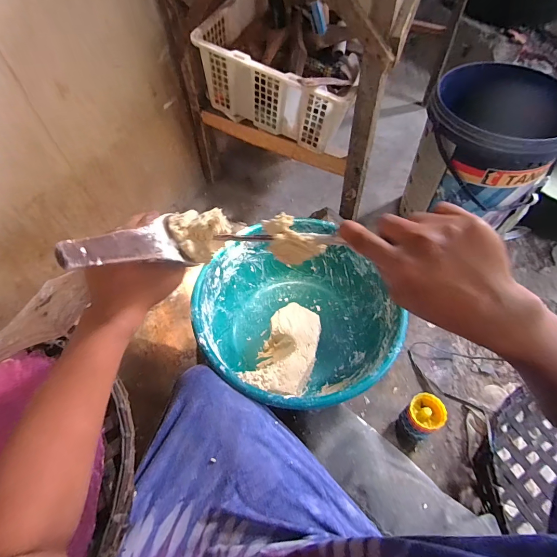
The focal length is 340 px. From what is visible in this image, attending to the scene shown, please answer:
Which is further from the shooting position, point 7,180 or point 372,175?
point 372,175

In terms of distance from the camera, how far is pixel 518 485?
660 millimetres

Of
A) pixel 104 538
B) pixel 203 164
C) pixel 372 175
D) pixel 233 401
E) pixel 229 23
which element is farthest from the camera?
pixel 372 175

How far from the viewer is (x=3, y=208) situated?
627 mm

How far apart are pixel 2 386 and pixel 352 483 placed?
0.584 metres

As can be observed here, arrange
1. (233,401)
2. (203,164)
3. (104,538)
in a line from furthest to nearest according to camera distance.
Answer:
(203,164)
(233,401)
(104,538)

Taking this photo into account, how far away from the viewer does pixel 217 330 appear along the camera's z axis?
0.793 meters

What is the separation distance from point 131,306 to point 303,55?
75.3cm

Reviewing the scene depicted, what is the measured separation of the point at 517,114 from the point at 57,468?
1.054 metres

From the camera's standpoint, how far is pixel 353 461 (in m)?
0.623

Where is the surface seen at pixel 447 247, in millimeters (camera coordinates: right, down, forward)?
(122, -23, 244)

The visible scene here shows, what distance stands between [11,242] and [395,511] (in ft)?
2.829

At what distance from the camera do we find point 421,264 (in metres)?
0.247

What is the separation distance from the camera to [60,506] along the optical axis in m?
0.284

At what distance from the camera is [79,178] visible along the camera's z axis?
737mm

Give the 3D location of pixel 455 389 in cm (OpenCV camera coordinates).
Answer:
(40.7, 25.5, 77.4)

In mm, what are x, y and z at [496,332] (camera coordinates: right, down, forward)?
(166, 41, 258)

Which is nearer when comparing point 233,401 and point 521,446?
point 233,401

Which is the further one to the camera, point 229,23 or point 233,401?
point 229,23

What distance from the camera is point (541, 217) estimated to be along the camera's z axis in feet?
3.104

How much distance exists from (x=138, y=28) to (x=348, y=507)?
1003 mm

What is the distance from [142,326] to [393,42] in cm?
81.5

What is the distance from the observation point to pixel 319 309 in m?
0.877
